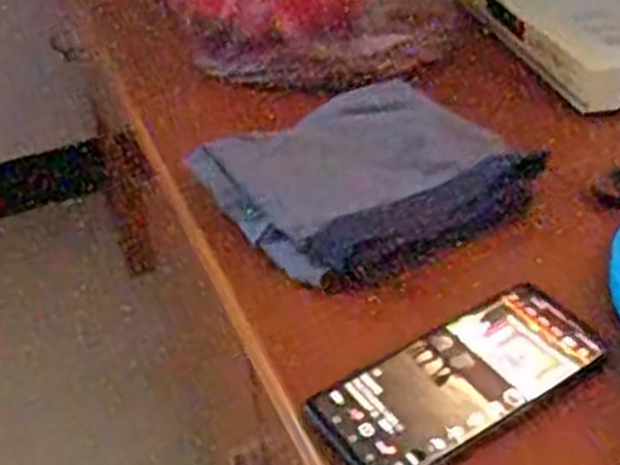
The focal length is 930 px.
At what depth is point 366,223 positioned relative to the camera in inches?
23.57

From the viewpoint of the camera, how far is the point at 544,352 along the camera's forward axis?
50.7cm

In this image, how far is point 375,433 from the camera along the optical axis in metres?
0.47

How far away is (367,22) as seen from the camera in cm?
75.6

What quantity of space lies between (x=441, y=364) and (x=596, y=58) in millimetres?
342

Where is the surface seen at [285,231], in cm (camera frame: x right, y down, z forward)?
(-1.5, -0.1, 59.6)

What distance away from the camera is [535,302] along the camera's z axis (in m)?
0.54

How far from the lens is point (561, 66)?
72.3 cm

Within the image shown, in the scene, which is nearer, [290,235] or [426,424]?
[426,424]

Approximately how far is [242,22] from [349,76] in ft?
0.33

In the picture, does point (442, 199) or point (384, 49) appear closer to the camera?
point (442, 199)

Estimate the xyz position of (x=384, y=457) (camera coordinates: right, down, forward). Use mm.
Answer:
(37, 111, 466)

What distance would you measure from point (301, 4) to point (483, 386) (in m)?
0.38

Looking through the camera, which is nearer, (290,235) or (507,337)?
(507,337)

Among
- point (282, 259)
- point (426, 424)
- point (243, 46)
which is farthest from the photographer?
point (243, 46)

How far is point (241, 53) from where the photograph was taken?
0.77m

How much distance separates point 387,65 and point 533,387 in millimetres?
361

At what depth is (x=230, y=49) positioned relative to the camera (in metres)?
0.76

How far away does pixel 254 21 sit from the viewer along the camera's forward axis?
75.3 cm

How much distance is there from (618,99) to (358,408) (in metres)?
0.38

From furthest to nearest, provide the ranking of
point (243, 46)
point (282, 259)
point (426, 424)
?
1. point (243, 46)
2. point (282, 259)
3. point (426, 424)

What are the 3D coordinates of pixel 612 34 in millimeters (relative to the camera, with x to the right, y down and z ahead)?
(247, -162, 737)

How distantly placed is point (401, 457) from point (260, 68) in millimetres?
408
